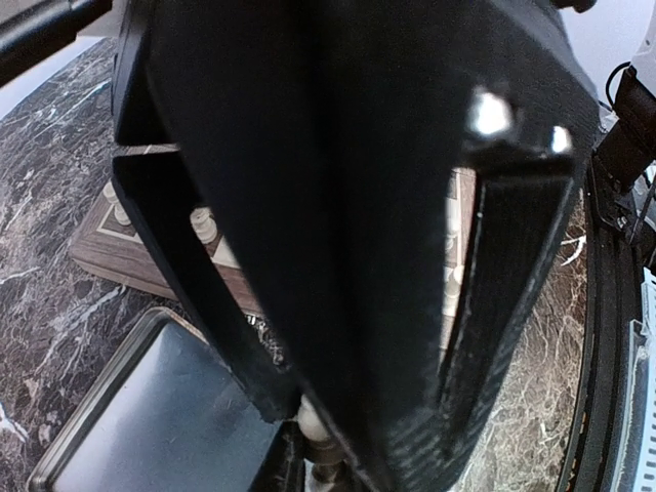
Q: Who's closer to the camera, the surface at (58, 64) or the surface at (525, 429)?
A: The surface at (525, 429).
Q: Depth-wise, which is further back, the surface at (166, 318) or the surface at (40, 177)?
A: The surface at (40, 177) is further away.
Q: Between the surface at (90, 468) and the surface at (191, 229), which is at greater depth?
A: The surface at (90, 468) is further away.
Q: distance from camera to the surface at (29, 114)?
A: 32.5 cm, roughly.
